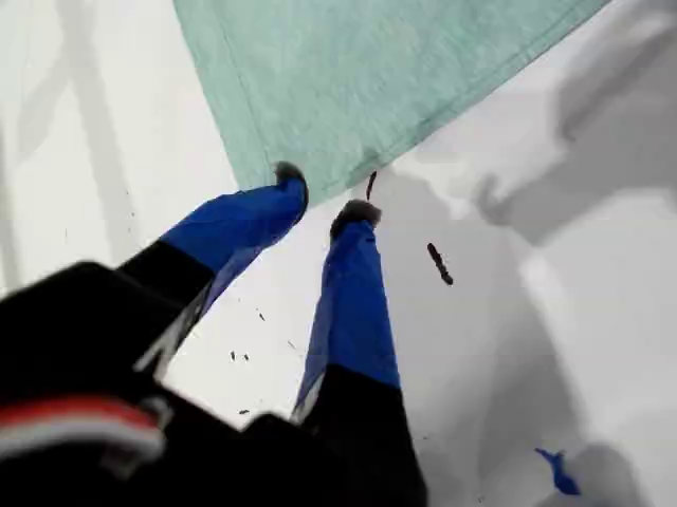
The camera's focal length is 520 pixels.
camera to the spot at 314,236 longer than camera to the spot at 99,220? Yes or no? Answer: No.
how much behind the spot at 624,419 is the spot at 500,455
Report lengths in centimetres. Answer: Just about 2.1 centimetres.
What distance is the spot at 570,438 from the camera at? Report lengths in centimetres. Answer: Around 14.7 centimetres.
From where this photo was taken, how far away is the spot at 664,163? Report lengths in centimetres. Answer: The depth is 12.7 centimetres.
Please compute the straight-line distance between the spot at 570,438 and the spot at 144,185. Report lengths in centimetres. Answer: roughly 21.4 centimetres
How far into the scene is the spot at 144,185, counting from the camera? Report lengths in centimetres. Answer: It's roughly 25.9 centimetres from the lens.
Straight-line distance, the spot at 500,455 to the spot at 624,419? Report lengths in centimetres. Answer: That's roughly 3.8 centimetres.
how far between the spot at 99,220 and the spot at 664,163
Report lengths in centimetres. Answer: Estimated: 26.5 centimetres.
